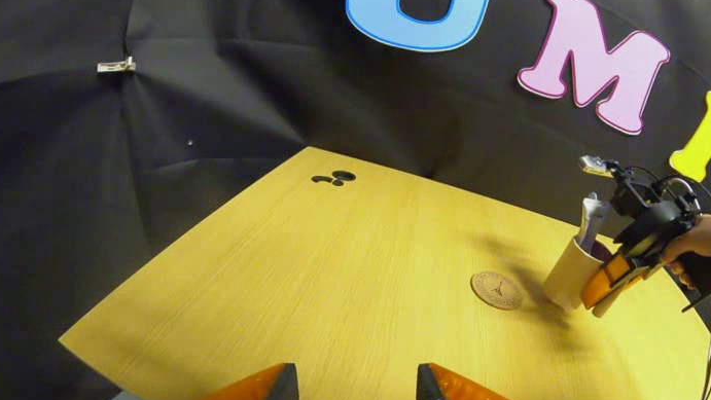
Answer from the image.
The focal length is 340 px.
- range to the cup located at (566, 273): 40.6 centimetres
- the spot at (456, 342) z-depth: 34.7 centimetres
- depth of the wooden table located at (345, 278): 42.4 centimetres
- the round brown coaster located at (497, 290)/the spot at (194, 176) closer to camera: the round brown coaster located at (497, 290)
- the spot at (186, 318) camera depth: 30.2 centimetres
- d(the spot at (217, 25), the cup located at (566, 273)): 89.9 centimetres
